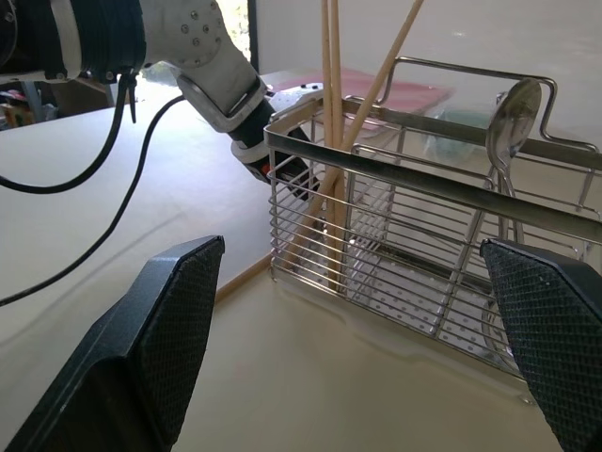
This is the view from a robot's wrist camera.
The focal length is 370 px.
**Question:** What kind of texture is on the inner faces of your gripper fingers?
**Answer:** A fine grid-like texture

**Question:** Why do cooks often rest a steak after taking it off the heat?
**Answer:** Resting helps the meat hold on to more of its juices when it is cut.

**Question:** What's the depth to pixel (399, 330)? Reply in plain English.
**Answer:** 283 millimetres.

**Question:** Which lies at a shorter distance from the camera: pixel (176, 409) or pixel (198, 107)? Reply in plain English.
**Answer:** Pixel (176, 409) is the nearer one.

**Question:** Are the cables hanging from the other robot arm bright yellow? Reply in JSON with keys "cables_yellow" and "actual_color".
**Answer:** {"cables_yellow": false, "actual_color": "black"}

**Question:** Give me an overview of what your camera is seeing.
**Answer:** A metal wire basket holding wooden sticks and shiny metal cutlery sits on a pale surface, with my two dark gripper fingers at either side of the view. Another robot arm with black cables reaches in from the upper left, its end by the corner of the basket. Something pink and a pale greenish item are behind the basket.

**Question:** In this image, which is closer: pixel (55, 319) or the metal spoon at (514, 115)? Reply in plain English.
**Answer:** That's the metal spoon at (514, 115).

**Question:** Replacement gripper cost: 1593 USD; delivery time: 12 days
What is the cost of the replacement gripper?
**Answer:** 1593 USD

